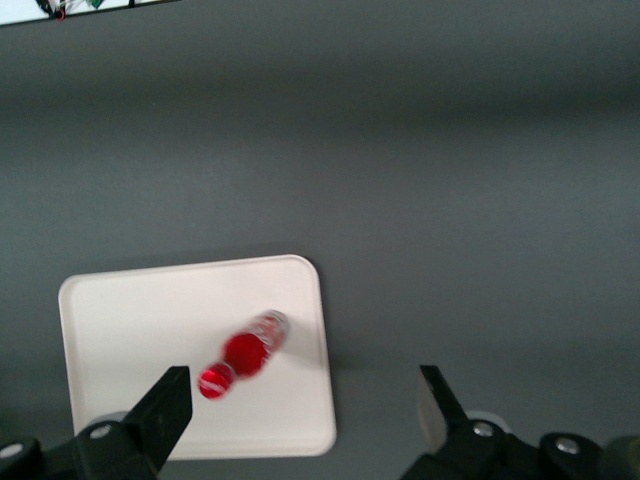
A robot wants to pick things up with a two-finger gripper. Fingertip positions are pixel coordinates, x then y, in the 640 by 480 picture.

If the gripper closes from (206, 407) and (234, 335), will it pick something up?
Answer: Yes

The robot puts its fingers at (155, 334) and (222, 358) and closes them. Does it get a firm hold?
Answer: No

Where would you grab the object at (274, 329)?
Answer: [[192, 355], [260, 383]]

